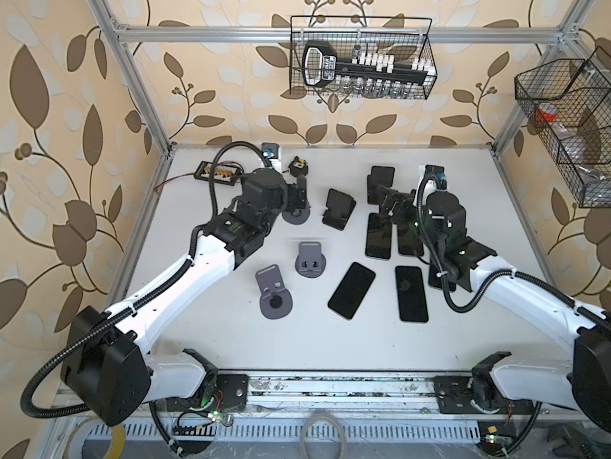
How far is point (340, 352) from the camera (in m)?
0.856
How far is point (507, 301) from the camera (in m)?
0.538
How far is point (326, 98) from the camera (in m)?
1.115
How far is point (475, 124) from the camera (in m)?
1.193
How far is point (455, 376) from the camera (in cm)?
78.7
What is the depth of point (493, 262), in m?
0.593
